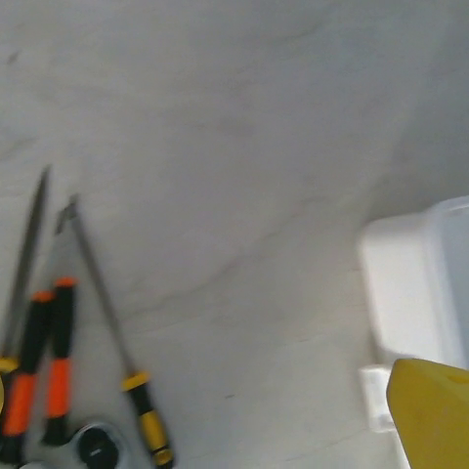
For the orange-and-black screwdrivers at pixel (58, 382) to have a larger x coordinate than the yellow-and-black screwdriver at pixel (144, 420), which way must the x-axis increase across the image: left or right? Answer: left
Suppose the picture is rotated 270 degrees clockwise. Is the yellow-and-black screwdriver at pixel (144, 420) then in the bottom or top half? Answer: bottom
Which vertical edge of the frame is the closest one to the orange-and-black screwdrivers at pixel (58, 382), right or left? Answer: left
